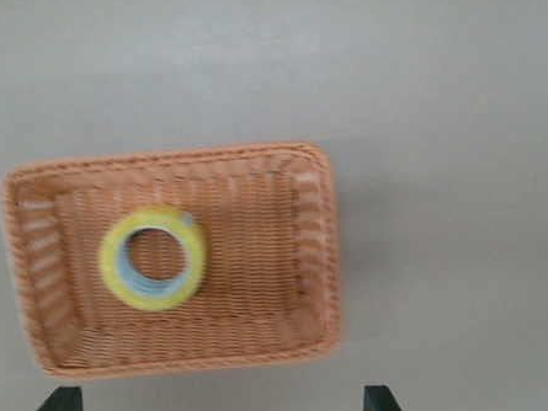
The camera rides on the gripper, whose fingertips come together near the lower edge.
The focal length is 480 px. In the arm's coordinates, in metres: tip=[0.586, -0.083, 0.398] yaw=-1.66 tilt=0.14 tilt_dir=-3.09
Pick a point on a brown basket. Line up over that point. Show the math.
Brown basket: at (266, 307)
Going straight down, the gripper lands at: (238, 194)
Gap right in the image: about 0.029 m
Gap up in the image: about -0.136 m
Image right, in the arm's axes = (cos(yaw), sin(yaw)) = (cos(-1.66), sin(-1.66)) = (-0.089, -0.996)
Image up, in the arm's axes = (-sin(yaw), cos(yaw)) = (0.996, -0.089)
Move = gap right * image right + gap up * image up = 0.029 * (-0.089, -0.996) + (-0.136) * (0.996, -0.089) = (-0.138, -0.017) m
Goal = tip + move = (0.586, -0.083) + (-0.138, -0.017) = (0.448, -0.100) m
Length of the move = sqrt((-0.138)^2 + (-0.017)^2) = 0.139 m
Lined up before moving (within 0.02 m)? 0.139 >= 0.02, so no
